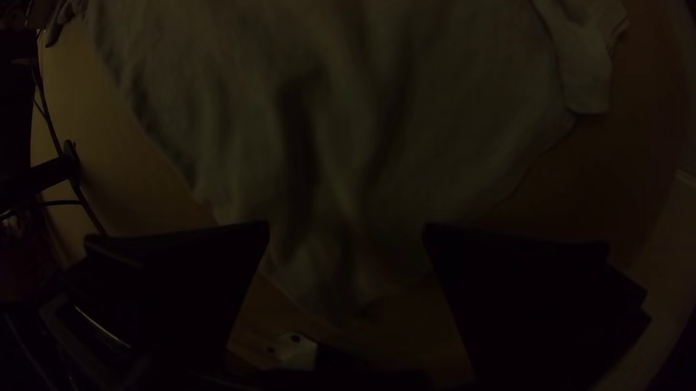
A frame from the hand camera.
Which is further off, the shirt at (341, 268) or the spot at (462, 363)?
The spot at (462, 363) is deeper.

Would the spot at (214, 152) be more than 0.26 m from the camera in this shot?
No

